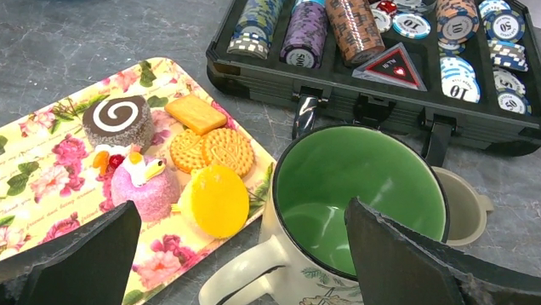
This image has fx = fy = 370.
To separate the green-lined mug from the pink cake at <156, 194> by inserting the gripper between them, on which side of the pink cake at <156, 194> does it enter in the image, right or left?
right

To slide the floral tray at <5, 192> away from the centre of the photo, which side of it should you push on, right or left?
right

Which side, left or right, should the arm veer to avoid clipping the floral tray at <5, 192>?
right

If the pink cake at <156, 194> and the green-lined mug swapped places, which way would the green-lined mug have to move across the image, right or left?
left

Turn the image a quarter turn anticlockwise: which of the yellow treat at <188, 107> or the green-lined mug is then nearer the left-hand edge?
the yellow treat

